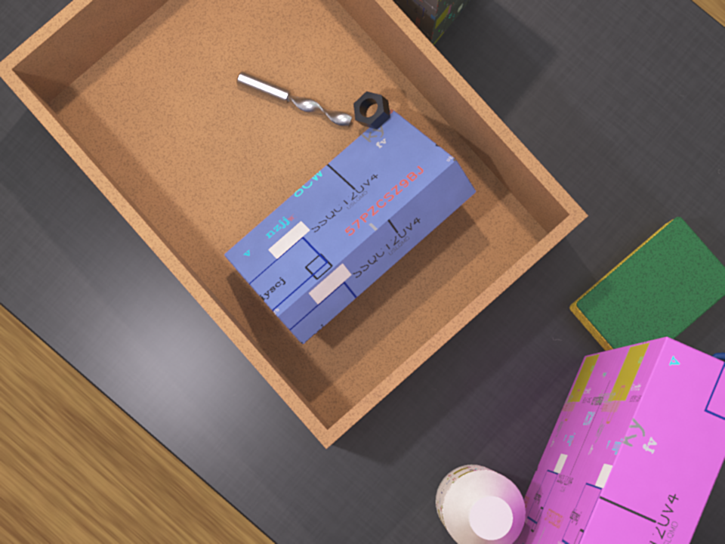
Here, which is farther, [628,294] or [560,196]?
[628,294]

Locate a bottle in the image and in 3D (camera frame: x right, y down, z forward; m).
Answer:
(480, 506), at (0.082, 0.163, 0.943)

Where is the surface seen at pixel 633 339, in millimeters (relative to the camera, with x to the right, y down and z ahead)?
(216, 54, 1080)

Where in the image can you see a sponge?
(653, 290)

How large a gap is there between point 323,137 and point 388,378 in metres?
0.24

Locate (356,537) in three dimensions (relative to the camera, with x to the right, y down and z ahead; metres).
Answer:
(-0.005, 0.216, 1.104)

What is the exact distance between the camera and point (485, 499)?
94.4cm

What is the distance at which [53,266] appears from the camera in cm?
112.7

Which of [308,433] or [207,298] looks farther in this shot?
[308,433]

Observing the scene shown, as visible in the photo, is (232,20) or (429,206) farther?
(232,20)

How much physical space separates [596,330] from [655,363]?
0.905 feet

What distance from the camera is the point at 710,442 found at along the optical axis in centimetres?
80.8

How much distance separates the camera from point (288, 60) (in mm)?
1141

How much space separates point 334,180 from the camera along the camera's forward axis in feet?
3.56

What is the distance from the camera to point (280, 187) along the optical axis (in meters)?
1.13

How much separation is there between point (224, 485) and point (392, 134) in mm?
317

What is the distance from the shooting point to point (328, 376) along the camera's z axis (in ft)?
3.66

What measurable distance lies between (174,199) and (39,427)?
90.2 cm

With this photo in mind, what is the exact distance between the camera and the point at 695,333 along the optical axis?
1121 millimetres
